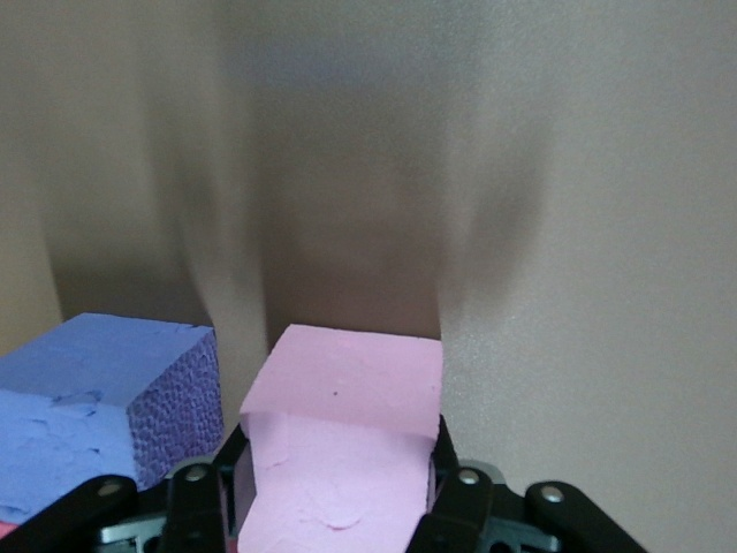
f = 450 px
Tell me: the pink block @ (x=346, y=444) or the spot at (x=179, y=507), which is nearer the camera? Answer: the spot at (x=179, y=507)
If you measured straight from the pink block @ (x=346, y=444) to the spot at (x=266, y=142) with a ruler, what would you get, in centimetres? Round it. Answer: 11 centimetres
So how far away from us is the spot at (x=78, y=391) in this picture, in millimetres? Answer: 144 millimetres
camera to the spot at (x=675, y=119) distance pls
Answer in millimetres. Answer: 146 millimetres
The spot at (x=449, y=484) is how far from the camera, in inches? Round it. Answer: 4 inches
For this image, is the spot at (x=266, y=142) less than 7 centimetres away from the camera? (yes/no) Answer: no
